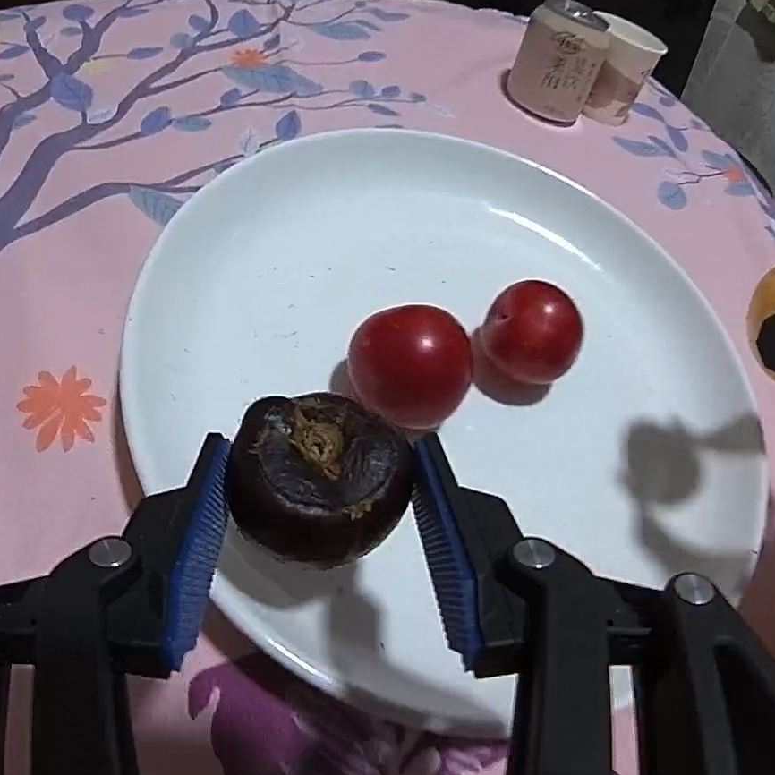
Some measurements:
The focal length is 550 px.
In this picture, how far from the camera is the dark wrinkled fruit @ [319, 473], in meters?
0.107 meters
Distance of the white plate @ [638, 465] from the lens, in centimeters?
19.1 centimeters
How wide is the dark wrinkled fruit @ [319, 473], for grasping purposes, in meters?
0.038 meters
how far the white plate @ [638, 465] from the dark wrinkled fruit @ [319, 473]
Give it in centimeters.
15.7 centimeters
